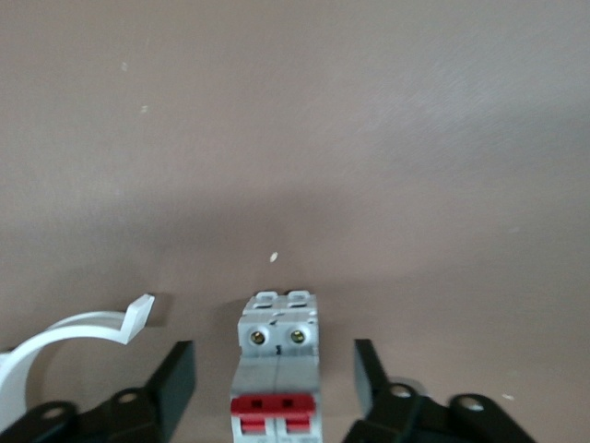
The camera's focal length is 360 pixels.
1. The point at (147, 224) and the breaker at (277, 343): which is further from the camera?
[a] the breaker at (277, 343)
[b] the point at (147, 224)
[b] the point at (147, 224)
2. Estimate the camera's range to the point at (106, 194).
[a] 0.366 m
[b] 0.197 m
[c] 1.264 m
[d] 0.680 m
[b] 0.197 m
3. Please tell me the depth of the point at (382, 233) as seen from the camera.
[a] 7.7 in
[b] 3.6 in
[a] 7.7 in
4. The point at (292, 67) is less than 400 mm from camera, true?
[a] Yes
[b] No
[a] Yes
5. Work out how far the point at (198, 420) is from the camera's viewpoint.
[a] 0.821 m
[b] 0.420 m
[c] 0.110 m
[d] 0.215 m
[d] 0.215 m
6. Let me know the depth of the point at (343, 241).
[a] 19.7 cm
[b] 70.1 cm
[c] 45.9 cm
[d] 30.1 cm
[a] 19.7 cm
